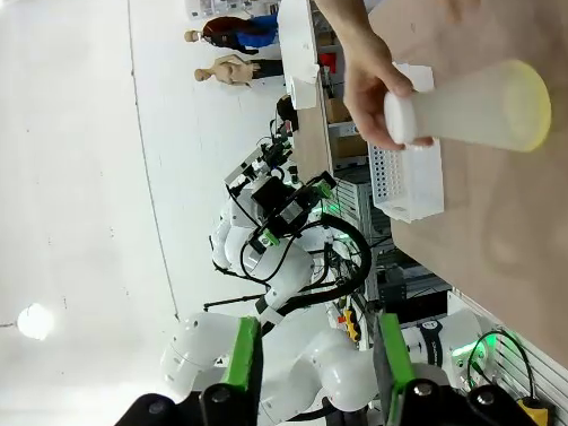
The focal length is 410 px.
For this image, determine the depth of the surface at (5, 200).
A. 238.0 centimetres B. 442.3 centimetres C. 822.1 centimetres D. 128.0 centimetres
B
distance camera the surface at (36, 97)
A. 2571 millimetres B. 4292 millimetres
B
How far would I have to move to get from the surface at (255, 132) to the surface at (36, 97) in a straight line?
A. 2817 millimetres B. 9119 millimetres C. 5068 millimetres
A
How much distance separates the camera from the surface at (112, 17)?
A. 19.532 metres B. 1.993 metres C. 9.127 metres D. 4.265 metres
D
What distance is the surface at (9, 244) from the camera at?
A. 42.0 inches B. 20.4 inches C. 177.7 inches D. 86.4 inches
C
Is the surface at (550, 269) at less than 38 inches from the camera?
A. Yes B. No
A
